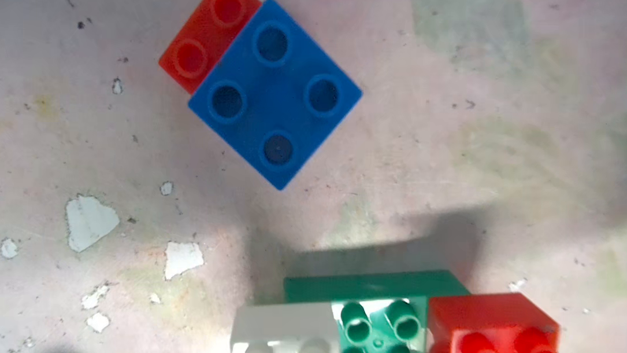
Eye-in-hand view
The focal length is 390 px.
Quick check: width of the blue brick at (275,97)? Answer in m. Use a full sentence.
The blue brick at (275,97) is approximately 0.031 metres in width.
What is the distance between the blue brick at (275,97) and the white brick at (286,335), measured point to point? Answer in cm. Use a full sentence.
A straight line from the blue brick at (275,97) to the white brick at (286,335) would be 6.2 centimetres long.
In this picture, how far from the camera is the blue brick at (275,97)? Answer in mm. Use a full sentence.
In camera coordinates, the blue brick at (275,97) has a depth of 94 millimetres.
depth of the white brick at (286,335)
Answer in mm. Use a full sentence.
The white brick at (286,335) appears at a camera distance of 111 millimetres.
